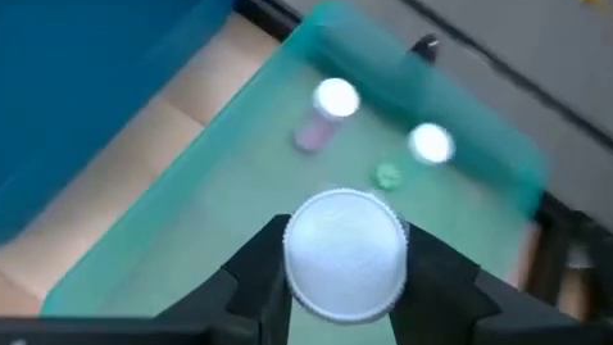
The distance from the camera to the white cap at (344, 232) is 8.3 centimeters.
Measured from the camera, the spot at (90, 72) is 28.0 centimeters away.
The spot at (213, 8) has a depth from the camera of 26.7 centimeters.
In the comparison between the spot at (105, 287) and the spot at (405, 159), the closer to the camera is the spot at (105, 287).
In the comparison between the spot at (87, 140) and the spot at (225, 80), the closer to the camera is the spot at (87, 140).
